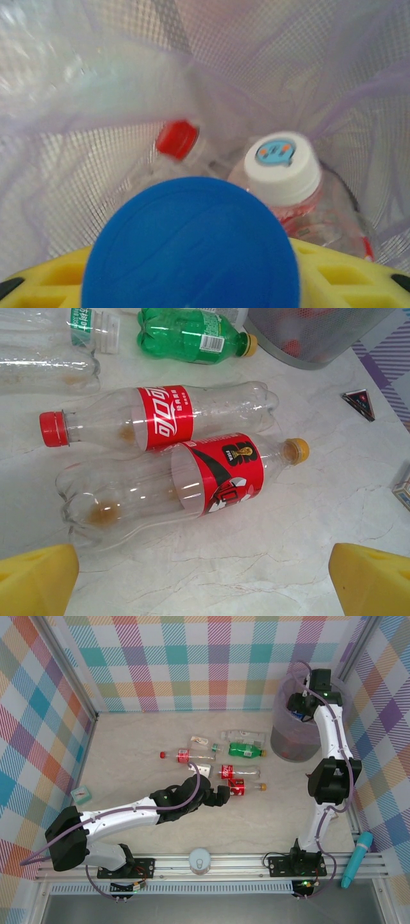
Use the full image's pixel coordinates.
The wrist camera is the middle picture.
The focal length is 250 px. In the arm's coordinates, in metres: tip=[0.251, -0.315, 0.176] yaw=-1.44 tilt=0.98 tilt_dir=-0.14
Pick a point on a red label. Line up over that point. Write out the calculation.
Red label: pixel (220, 460)
Going straight down, the gripper lands at: (138, 578)
Offset right in the image: about 0.049 m
Offset up in the image: about 0.087 m
Image right, in the arm's axes = (cos(yaw), sin(yaw)) = (cos(-1.44), sin(-1.44)) = (0.130, -0.991)
Image up, in the arm's axes = (-sin(yaw), cos(yaw)) = (0.991, 0.130)
Move = offset right * image right + offset up * image up = 0.049 * (0.130, -0.991) + 0.087 * (0.991, 0.130) = (0.093, -0.037) m
Goal = tip + move = (0.251, -0.315) + (0.093, -0.037) = (0.344, -0.352) m
Length of the move = sqrt(0.093^2 + (-0.037)^2) = 0.100 m
Lined up to begin with (within 0.02 m)? 0.100 >= 0.02, so no
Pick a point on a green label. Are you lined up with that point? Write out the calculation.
Green label: pixel (76, 322)
Going straight down, the gripper lands at: (138, 578)
Offset right in the image: about -0.094 m
Offset up in the image: about 0.233 m
Image right, in the arm's axes = (cos(yaw), sin(yaw)) = (cos(-1.44), sin(-1.44)) = (0.130, -0.991)
Image up, in the arm's axes = (-sin(yaw), cos(yaw)) = (0.991, 0.130)
Move = offset right * image right + offset up * image up = -0.094 * (0.130, -0.991) + 0.233 * (0.991, 0.130) = (0.219, 0.123) m
Goal = tip + move = (0.251, -0.315) + (0.219, 0.123) = (0.470, -0.192) m
Length of the move = sqrt(0.219^2 + 0.123^2) = 0.251 m
Lined up (within 0.02 m)? 0.251 >= 0.02, so no
